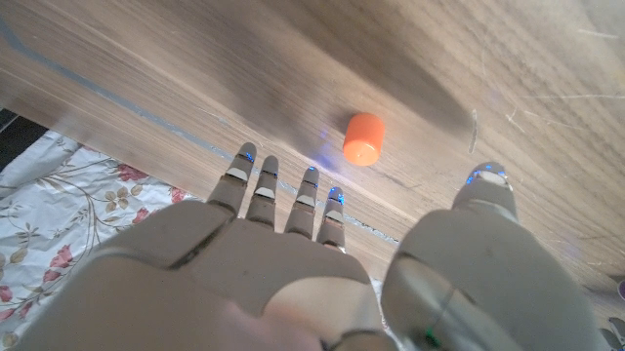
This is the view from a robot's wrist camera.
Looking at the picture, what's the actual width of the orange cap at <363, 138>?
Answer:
approx. 2.5 centimetres
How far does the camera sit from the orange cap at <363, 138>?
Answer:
approx. 14.3 centimetres
